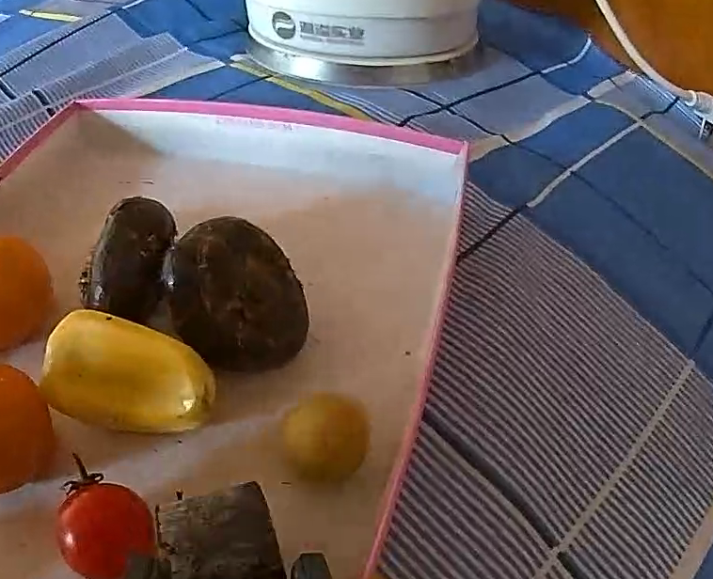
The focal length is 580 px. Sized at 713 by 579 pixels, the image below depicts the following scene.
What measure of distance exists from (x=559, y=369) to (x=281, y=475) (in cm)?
10.4

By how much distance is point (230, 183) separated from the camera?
24.6 cm

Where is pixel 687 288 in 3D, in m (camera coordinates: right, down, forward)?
(0.150, -0.009, 0.232)

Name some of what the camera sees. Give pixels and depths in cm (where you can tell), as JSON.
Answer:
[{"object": "pink-rimmed shallow box", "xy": [416, 340]}, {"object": "yellow fruit", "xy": [126, 372], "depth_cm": 14.3}, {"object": "red cherry tomato", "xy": [106, 528], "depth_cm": 11.9}]

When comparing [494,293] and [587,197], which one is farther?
[587,197]

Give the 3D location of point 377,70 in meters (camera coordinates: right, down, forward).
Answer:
(0.017, -0.127, 0.320)

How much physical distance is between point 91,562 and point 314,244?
0.140m

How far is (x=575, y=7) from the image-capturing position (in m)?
0.393

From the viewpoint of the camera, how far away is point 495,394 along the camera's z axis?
0.183 meters

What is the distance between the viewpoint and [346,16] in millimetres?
297

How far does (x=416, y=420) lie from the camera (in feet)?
0.453

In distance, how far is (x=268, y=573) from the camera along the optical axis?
0.106m

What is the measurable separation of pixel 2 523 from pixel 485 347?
0.545 ft

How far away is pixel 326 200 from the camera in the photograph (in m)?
0.238

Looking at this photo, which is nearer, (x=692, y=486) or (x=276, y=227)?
(x=692, y=486)

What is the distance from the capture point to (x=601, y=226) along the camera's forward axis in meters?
0.248

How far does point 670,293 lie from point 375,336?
13.8 centimetres
